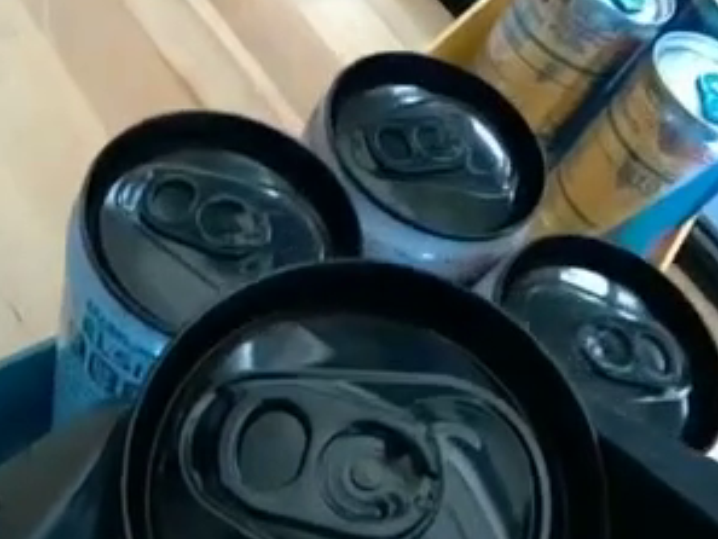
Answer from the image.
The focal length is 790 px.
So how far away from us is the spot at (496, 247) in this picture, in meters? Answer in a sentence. The spot at (496, 247) lies at roughly 0.172 m from the camera.
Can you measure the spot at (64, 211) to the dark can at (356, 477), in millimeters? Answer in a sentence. A string stretched from the spot at (64, 211) to the dark can at (356, 477) would measure 270 mm.
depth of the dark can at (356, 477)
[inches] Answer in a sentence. The z-distance from the camera to the dark can at (356, 477) is 3.3 in.
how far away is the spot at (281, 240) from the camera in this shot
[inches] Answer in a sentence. The camera is separated from the spot at (281, 240) by 6.0 in.
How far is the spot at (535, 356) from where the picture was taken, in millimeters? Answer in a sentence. Measured from the camera, the spot at (535, 356) is 96 mm away.
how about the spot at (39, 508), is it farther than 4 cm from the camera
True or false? true
